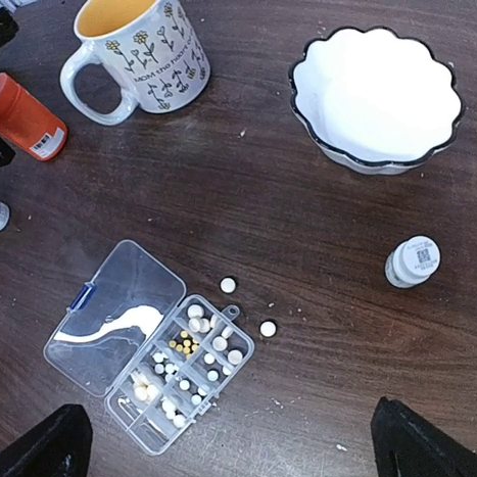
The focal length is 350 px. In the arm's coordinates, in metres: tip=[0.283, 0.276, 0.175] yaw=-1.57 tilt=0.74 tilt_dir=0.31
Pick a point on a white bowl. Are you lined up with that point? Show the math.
White bowl: at (380, 106)
Going straight down, the gripper lands at: (289, 373)
Gap right in the picture ≈ 0.094 m
Gap up in the picture ≈ 0.208 m
Picture right, in the arm's axes = (cos(yaw), sin(yaw)) = (cos(-1.57), sin(-1.57)) = (0.001, -1.000)
Picture up, in the arm's axes = (-sin(yaw), cos(yaw)) = (1.000, 0.001)
Move = gap right * picture right + gap up * picture up = 0.094 * (0.001, -1.000) + 0.208 * (1.000, 0.001) = (0.208, -0.094) m
Target = tip + move = (0.283, 0.276) + (0.208, -0.094) = (0.491, 0.182) m
Length of the move = sqrt(0.208^2 + (-0.094)^2) = 0.228 m
Lined up (within 0.02 m)? 0.228 >= 0.02, so no
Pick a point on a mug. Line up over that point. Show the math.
Mug: at (144, 41)
Going straight down, the gripper lands at: (289, 373)
Gap right in the picture ≈ -0.080 m
Gap up in the picture ≈ 0.239 m
Picture right, in the arm's axes = (cos(yaw), sin(yaw)) = (cos(-1.57), sin(-1.57)) = (0.001, -1.000)
Picture up, in the arm's axes = (-sin(yaw), cos(yaw)) = (1.000, 0.001)
Move = gap right * picture right + gap up * picture up = -0.080 * (0.001, -1.000) + 0.239 * (1.000, 0.001) = (0.239, 0.080) m
Target = tip + move = (0.283, 0.276) + (0.239, 0.080) = (0.522, 0.356) m
Length of the move = sqrt(0.239^2 + 0.080^2) = 0.252 m
Already lined up (within 0.02 m)? 0.252 >= 0.02, so no
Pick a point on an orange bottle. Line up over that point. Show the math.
Orange bottle: at (6, 106)
Going straight down, the gripper lands at: (289, 373)
Gap right in the picture ≈ -0.238 m
Gap up in the picture ≈ 0.231 m
Picture right, in the arm's axes = (cos(yaw), sin(yaw)) = (cos(-1.57), sin(-1.57)) = (0.001, -1.000)
Picture up, in the arm's axes = (-sin(yaw), cos(yaw)) = (1.000, 0.001)
Move = gap right * picture right + gap up * picture up = -0.238 * (0.001, -1.000) + 0.231 * (1.000, 0.001) = (0.231, 0.238) m
Target = tip + move = (0.283, 0.276) + (0.231, 0.238) = (0.514, 0.514) m
Length of the move = sqrt(0.231^2 + 0.238^2) = 0.332 m
Already lined up (within 0.02 m)? 0.332 >= 0.02, so no
